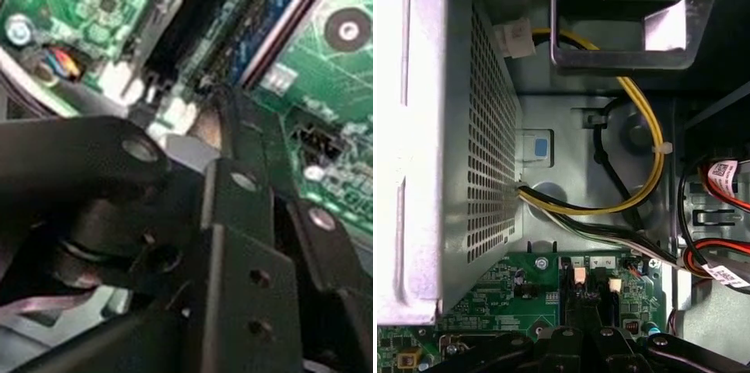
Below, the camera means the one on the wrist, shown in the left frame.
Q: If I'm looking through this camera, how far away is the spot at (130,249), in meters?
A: 0.113 m
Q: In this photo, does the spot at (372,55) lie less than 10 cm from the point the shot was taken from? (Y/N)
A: N
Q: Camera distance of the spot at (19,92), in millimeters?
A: 191 mm
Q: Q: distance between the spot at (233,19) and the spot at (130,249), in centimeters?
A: 8.8 cm
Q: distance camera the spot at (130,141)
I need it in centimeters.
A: 12.0 cm
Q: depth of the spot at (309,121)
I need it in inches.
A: 7.8 in
